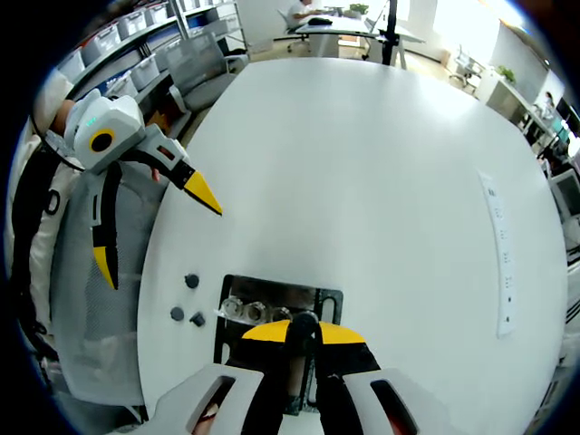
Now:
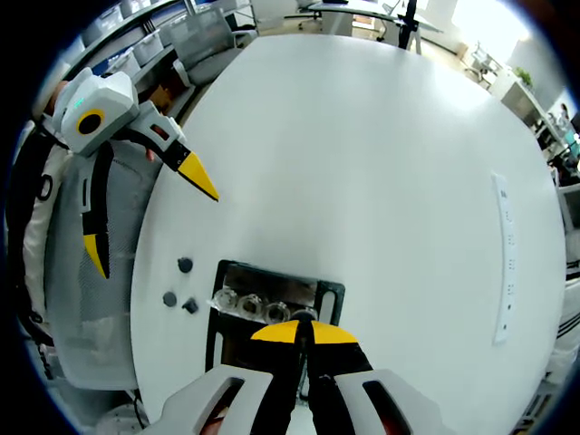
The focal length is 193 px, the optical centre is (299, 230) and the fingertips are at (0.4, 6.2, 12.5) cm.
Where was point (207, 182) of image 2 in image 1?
[211, 198]
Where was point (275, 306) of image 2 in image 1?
[279, 311]
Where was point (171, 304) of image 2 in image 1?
[179, 318]
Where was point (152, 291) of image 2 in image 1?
[160, 307]
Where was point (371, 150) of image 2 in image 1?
[362, 164]
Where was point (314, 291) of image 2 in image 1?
[314, 295]
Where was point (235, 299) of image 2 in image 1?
[241, 307]
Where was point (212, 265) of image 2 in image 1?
[218, 279]
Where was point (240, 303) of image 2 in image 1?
[246, 310]
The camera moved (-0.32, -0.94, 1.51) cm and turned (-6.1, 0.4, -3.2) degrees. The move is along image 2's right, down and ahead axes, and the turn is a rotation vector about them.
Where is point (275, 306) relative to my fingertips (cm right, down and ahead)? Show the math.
Same point in image 1: (279, 311)
Lens distortion: small
Corrected for the turn = (279, 311) rotated by (6.1, -0.4, 3.2) degrees = (275, 287)
Parallax in y = 287 − 306 = -19 px
Pixels from centre = 287 − 230 = 57 px
Depth = (focal length × move down − pixels from centre × move ahead) ÷ parallax = (193 × (-0.94) − 57 × 1.51) ÷ (-19) = (-181.42 − 86.07) ÷ (-19) = -267.49 ÷ (-19) = 14.1 cm
Right of the camera ≈ -1.8 cm
Down from the camera ≈ 6.0 cm
From the fingertips = (right, down, depth) − fingertips = (-1.8, 6.0, 14.1) − (0.4, 6.2, 12.5) = (-2.2, -0.2, 1.6) cm
Is that point where the fingertips would close? no
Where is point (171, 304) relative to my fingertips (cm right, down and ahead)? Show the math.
Same point in image 1: (179, 318)
Lens distortion: too large to triangulate
Depth ≈ 18.7 cm
Right of the camera ≈ -15.8 cm
Down from the camera ≈ 9.2 cm
From the fingertips = (right, down, depth) − fingertips = (-15.8, 9.2, 18.7) − (0.4, 6.2, 12.5) = (-16.2, 3.0, 6.2) cm
Is that point where the fingertips would close? no
